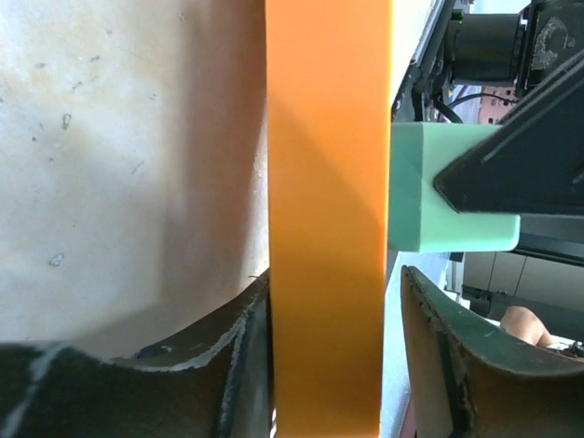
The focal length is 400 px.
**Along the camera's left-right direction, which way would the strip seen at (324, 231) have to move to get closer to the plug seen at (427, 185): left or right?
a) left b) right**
b)

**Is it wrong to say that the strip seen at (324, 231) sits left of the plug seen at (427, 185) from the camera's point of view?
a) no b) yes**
a)

